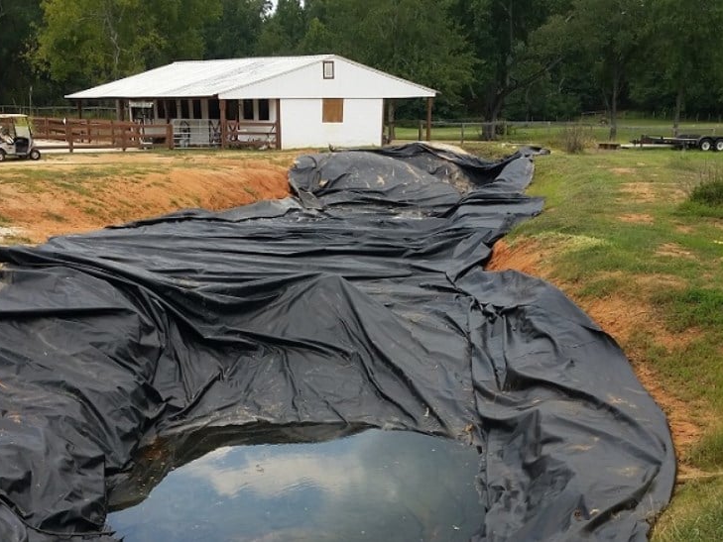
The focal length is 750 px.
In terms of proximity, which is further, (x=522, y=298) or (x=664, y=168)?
(x=664, y=168)

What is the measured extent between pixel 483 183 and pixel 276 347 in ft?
43.5

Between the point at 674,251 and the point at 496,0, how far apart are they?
31899 millimetres

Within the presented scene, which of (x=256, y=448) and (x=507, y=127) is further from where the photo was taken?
(x=507, y=127)

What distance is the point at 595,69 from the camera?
38.7 metres

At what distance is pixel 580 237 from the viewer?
10.9 metres

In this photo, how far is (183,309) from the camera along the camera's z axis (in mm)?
8440

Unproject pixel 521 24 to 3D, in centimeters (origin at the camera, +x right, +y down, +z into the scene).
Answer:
(833, -1289, 3910)

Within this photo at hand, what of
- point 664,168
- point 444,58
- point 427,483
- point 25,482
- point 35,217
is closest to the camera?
point 25,482

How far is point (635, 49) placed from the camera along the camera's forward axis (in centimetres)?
3673

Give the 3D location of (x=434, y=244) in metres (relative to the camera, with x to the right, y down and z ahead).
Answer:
(1.18, -0.43, 12.06)

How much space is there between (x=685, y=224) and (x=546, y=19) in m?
30.5

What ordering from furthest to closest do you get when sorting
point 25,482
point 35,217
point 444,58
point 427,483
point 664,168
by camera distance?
point 444,58, point 664,168, point 35,217, point 427,483, point 25,482

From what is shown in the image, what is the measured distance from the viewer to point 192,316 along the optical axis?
8.49m

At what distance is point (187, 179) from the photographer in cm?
1663

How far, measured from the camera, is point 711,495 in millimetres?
5033

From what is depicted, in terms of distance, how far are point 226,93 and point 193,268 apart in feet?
53.0

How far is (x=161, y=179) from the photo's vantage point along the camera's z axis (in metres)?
16.2

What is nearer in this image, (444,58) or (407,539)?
(407,539)

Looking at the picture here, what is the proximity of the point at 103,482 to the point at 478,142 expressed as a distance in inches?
1078

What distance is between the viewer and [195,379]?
782 centimetres

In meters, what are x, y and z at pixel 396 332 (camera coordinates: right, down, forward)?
(0.39, 0.70, 8.45)

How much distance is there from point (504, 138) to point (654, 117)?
87.0ft
